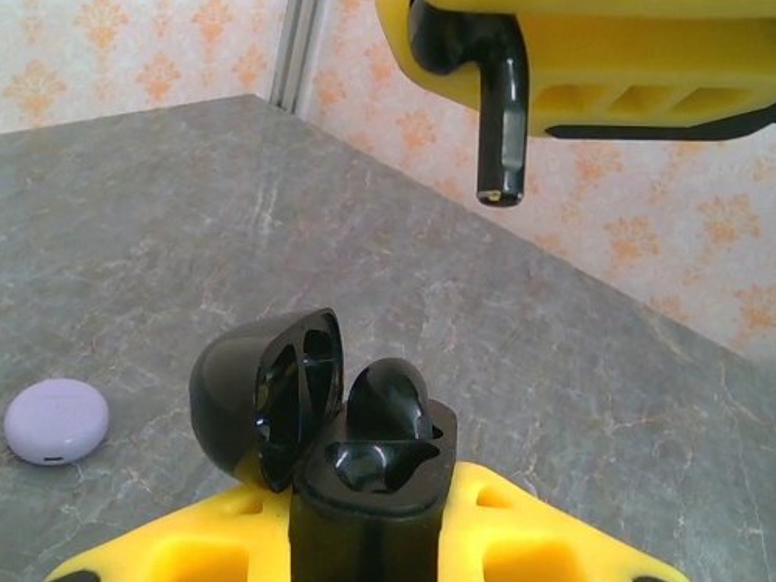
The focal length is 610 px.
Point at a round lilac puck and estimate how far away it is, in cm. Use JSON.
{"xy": [55, 419], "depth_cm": 30.7}
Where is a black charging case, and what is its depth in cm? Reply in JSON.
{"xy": [367, 526], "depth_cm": 7.0}
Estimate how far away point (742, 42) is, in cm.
8.7
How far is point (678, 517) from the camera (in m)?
0.388
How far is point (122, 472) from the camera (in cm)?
31.4
